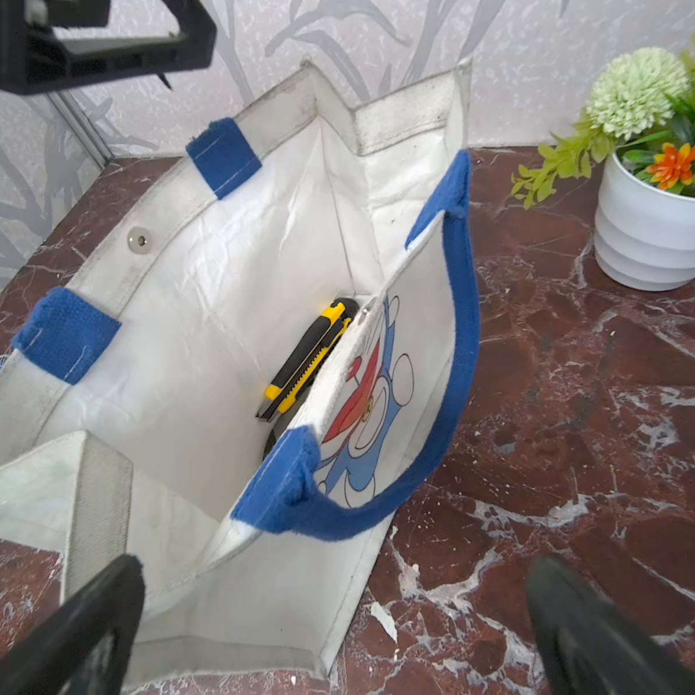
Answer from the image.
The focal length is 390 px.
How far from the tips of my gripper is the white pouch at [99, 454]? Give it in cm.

11.2 cm

